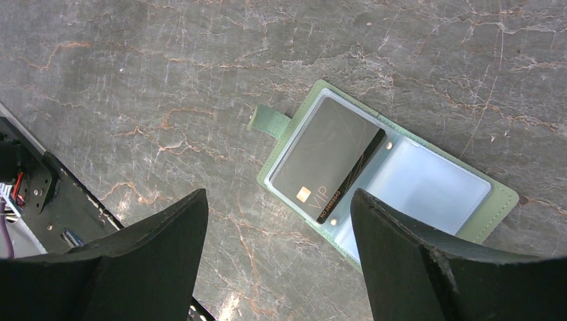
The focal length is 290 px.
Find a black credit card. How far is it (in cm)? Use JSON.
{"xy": [339, 140], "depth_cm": 22.0}
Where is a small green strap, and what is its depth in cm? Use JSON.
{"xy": [268, 120], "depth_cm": 24.3}
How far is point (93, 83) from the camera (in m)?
0.377
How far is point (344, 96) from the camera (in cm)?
22.9
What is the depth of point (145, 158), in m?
0.330
